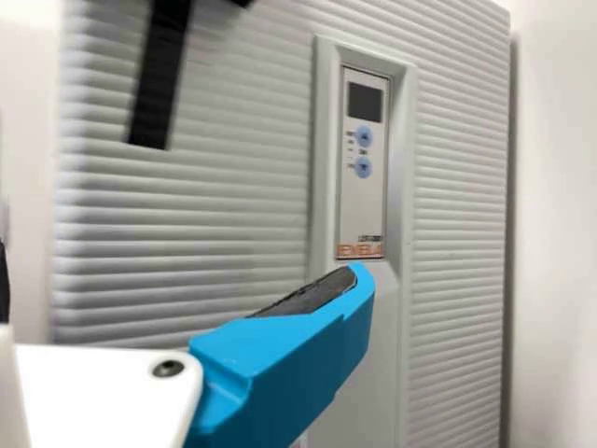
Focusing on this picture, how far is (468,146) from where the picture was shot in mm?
200

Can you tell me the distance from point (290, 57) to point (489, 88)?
0.342 feet

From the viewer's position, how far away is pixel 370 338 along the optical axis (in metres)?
0.176

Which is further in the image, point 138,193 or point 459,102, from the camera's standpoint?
point 459,102

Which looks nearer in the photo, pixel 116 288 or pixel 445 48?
pixel 116 288

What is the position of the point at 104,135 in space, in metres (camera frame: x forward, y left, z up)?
(0.138, 0.063, 0.029)

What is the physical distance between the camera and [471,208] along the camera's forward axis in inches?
7.89

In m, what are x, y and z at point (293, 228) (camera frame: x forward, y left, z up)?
(0.163, 0.002, -0.002)

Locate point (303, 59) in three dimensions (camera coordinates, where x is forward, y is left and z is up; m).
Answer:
(0.165, -0.002, 0.064)

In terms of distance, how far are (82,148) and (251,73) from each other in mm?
64

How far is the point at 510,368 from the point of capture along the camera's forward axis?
216 mm

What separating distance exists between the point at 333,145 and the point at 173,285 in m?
0.082

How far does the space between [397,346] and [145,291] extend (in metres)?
0.106

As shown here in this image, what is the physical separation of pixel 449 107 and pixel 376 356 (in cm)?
11.6

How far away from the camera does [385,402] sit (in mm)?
178

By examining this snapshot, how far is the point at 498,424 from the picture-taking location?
210mm

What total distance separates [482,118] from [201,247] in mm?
147

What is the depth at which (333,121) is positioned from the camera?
17.1cm

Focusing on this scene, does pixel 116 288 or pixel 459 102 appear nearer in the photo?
pixel 116 288

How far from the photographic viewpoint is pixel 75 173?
13.5cm

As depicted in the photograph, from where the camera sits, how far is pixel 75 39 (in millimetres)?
135
